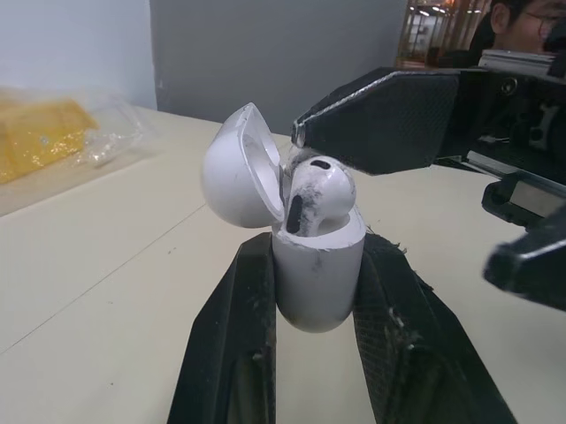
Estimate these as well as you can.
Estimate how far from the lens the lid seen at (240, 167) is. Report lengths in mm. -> 66mm.
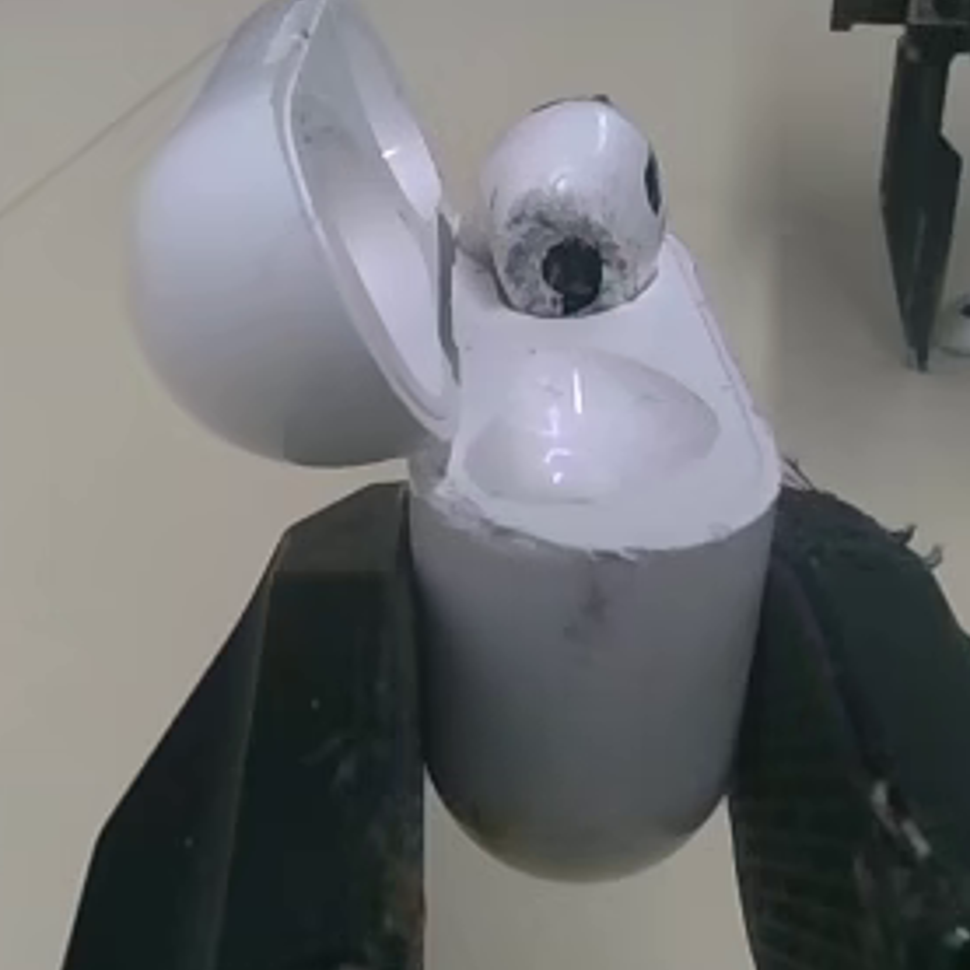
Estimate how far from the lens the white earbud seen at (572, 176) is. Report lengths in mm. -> 85mm.
